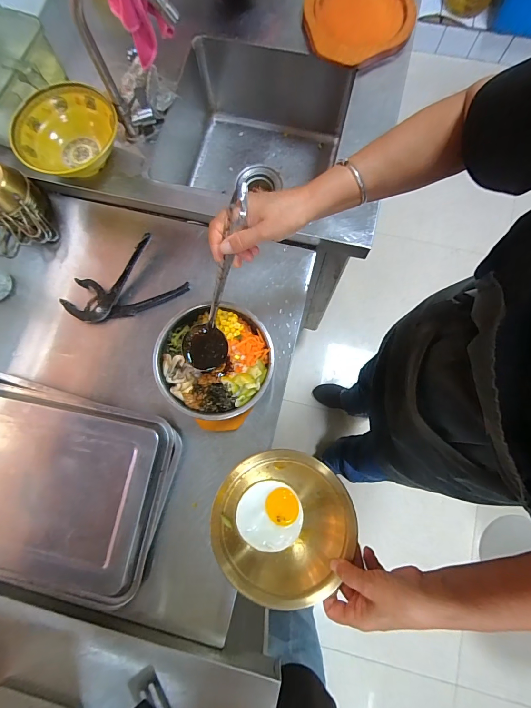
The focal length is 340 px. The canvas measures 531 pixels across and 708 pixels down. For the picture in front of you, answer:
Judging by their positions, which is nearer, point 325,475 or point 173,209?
point 325,475

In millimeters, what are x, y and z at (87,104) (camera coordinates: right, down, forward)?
(-331, -464, 640)

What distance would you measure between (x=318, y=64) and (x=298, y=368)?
0.916 m

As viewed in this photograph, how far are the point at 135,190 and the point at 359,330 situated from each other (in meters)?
1.029

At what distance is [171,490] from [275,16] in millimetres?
1006

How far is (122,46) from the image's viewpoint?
79.1 cm

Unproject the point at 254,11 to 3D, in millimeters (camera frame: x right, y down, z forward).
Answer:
(-25, -747, 754)

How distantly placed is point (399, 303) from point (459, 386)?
109.5 centimetres

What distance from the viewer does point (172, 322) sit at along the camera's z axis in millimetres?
542

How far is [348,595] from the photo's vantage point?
1.275 ft

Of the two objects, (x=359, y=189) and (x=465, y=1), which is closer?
(x=359, y=189)

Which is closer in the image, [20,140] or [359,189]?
[359,189]

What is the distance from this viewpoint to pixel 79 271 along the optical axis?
66.4 centimetres

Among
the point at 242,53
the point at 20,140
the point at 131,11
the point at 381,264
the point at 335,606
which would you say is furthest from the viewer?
the point at 381,264

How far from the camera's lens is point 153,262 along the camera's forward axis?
0.661 metres

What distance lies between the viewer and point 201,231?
2.206 feet

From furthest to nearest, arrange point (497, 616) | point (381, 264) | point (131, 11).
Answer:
point (381, 264) > point (131, 11) > point (497, 616)

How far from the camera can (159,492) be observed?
1.802 feet

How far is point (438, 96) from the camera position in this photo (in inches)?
68.60

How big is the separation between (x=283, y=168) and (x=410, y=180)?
1.847 feet

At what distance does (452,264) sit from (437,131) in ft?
4.034

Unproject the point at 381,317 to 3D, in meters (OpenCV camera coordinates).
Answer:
(0.489, -0.154, 1.440)

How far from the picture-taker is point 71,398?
0.589 m
